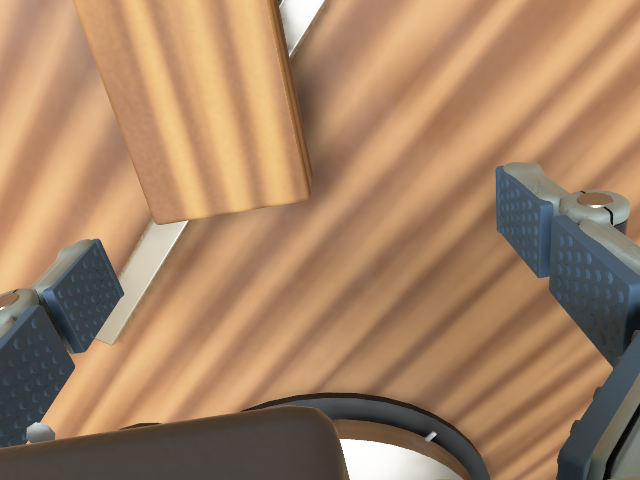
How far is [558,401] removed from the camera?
27.6 centimetres

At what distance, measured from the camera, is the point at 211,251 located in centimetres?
22.5

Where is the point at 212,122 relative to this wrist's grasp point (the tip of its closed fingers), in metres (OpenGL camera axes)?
(-0.029, 0.037, 0.009)

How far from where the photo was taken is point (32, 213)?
8.41 inches

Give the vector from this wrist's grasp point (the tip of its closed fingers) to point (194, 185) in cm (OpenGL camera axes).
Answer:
(-3.8, 1.7, -0.2)

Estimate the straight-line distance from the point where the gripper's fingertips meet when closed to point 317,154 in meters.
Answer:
0.05

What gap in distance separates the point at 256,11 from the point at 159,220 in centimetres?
8.1

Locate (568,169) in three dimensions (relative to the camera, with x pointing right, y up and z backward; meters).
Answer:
(0.108, 0.031, -0.210)

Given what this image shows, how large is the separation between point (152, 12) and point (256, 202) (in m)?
0.07

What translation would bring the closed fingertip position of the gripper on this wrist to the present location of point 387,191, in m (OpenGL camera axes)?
(0.037, 0.019, -0.041)

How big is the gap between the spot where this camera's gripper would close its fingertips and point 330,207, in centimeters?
4.7

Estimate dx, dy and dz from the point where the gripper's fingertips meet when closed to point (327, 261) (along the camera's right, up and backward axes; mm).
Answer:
(11, -13, -57)

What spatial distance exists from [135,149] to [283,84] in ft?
0.19

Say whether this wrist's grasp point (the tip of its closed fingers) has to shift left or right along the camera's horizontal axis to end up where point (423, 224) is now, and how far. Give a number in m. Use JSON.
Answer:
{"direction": "right", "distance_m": 0.055}

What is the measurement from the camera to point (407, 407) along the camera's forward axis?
0.889 ft

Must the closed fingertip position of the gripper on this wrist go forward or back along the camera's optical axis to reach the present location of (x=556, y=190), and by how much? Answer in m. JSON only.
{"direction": "back", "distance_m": 0.034}

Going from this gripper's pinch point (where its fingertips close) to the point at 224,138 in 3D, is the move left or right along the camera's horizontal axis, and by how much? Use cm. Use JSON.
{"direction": "left", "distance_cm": 2.5}

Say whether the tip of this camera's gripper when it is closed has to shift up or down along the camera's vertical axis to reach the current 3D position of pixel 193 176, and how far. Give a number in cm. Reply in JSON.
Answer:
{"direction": "up", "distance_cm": 2.0}

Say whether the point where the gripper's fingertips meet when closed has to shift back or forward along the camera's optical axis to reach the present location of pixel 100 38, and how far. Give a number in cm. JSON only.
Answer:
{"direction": "back", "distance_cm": 2.0}

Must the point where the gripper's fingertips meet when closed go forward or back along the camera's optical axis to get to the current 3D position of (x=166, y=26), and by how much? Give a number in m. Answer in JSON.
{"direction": "back", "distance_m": 0.022}
